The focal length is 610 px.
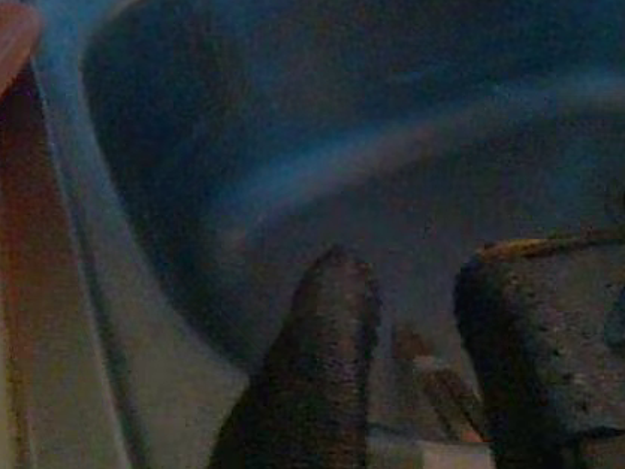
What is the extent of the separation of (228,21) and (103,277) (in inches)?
9.59

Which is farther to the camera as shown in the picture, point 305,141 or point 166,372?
point 305,141

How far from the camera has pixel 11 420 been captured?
0.150 m

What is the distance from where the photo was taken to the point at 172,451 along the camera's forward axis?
0.135m

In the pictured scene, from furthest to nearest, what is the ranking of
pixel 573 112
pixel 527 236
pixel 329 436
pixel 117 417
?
pixel 573 112 → pixel 527 236 → pixel 117 417 → pixel 329 436

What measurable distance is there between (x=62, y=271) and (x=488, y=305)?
141 millimetres

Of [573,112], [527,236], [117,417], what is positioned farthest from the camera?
[573,112]

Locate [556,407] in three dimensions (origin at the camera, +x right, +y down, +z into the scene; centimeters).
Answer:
(2.6, 1.8, 6.2)

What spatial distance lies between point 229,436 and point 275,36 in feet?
1.193

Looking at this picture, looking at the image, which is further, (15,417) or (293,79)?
(293,79)

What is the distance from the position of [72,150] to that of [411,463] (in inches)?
7.33

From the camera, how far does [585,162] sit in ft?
1.500

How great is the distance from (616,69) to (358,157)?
23.4 centimetres

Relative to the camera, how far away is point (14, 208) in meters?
0.215

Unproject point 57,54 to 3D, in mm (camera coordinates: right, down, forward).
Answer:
(-120, -85, 299)

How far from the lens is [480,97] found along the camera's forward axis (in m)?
0.479

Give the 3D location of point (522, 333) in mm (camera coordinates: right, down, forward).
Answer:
(26, 12, 72)

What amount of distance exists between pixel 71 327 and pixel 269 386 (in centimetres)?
11.4

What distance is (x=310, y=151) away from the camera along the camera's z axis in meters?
0.447

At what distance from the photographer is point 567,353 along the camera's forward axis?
0.069 metres

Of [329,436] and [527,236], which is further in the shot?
[527,236]

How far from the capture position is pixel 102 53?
31.4 centimetres

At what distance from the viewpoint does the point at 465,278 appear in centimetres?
9.7
